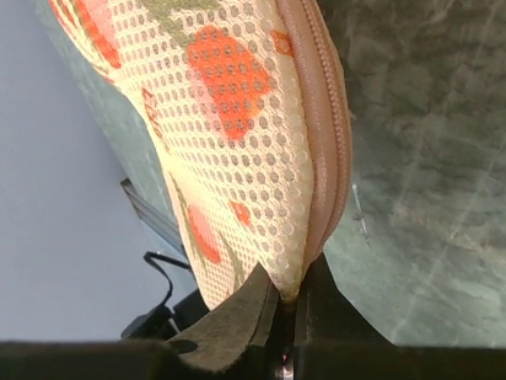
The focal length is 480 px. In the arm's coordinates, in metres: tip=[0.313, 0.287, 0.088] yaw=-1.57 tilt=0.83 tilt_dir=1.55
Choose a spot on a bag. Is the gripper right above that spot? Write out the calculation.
Bag: pixel (267, 129)
Where the gripper would land: (443, 144)
Gap right in the picture ≈ 0.004 m
Gap up in the picture ≈ 0.058 m
Picture right, in the arm's axes = (cos(yaw), sin(yaw)) = (cos(-1.57), sin(-1.57)) = (0.001, -1.000)
Picture up, in the arm's axes = (-sin(yaw), cos(yaw)) = (1.000, 0.001)
Move = gap right × picture right + gap up × picture up = 0.004 × (0.001, -1.000) + 0.058 × (1.000, 0.001) = (0.058, -0.004) m
Goal = tip + move = (0.313, 0.287) + (0.058, -0.004) = (0.371, 0.283) m
Length of the move = √(0.058² + (-0.004)²) = 0.058 m
Lined up (within 0.02 m)? 0.058 ≥ 0.02, so no
